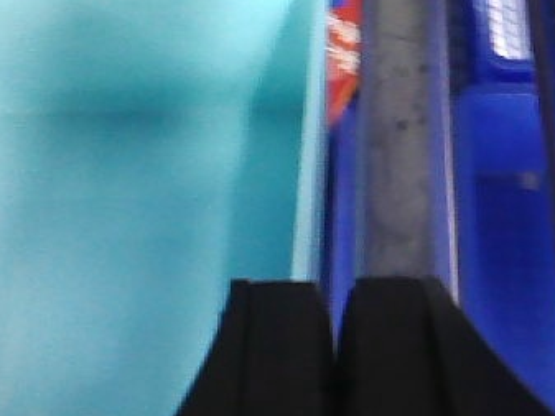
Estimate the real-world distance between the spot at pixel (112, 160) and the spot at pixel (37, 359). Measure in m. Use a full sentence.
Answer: The 3D distance between the spot at pixel (112, 160) and the spot at pixel (37, 359) comes to 0.081 metres.
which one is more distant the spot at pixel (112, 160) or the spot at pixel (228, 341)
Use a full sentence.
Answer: Between the spot at pixel (112, 160) and the spot at pixel (228, 341), the one lying at greater depth is the spot at pixel (112, 160).
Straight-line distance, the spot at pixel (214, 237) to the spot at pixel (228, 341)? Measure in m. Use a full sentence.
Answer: The vector from the spot at pixel (214, 237) to the spot at pixel (228, 341) has a length of 0.229 metres.
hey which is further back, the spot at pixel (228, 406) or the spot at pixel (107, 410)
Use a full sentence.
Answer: Checking the spot at pixel (228, 406) against the spot at pixel (107, 410), the farther from the camera turns out to be the spot at pixel (107, 410).
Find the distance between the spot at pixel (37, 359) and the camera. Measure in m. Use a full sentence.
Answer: The spot at pixel (37, 359) has a depth from the camera of 0.325 metres.
